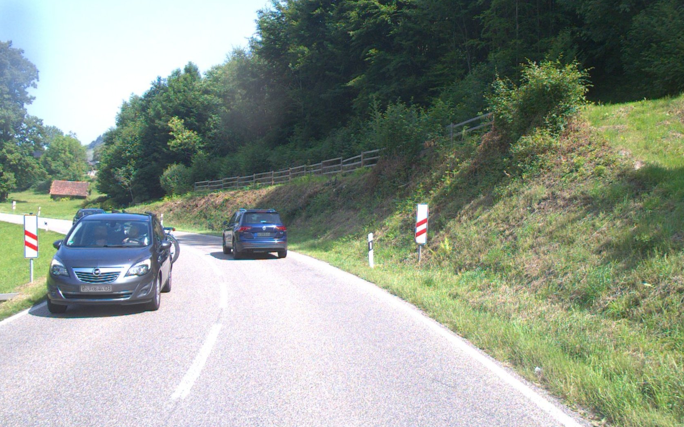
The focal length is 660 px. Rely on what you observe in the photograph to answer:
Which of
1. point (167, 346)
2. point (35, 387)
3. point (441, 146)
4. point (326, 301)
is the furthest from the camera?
point (441, 146)

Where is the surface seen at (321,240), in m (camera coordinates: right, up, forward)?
(-0.87, -1.09, 28.54)

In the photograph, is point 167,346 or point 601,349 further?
point 167,346

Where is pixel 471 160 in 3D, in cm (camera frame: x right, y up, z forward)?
(416, 163, 2116)

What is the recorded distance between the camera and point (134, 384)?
20.8 ft

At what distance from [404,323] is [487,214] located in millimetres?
5976

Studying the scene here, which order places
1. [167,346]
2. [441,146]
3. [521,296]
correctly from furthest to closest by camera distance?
[441,146] > [521,296] > [167,346]

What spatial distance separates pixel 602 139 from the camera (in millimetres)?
14276

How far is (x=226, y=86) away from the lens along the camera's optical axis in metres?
66.7

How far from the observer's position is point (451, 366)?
6886 mm

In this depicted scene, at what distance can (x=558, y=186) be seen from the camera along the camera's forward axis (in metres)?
12.5

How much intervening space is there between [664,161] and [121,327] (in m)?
9.45

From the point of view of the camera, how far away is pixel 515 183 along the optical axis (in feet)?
48.3

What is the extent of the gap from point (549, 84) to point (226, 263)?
1113 centimetres

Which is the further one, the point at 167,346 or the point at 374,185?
the point at 374,185

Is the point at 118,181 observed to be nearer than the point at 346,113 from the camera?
No

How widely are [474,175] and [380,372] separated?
13.6m

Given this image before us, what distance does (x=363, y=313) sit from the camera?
10666 mm

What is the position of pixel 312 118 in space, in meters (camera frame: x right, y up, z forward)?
(-2.35, 7.33, 53.57)

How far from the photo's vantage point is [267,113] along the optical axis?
69440mm

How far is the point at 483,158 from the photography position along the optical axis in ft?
64.2

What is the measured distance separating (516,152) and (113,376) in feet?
39.9

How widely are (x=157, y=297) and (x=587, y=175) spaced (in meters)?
8.00
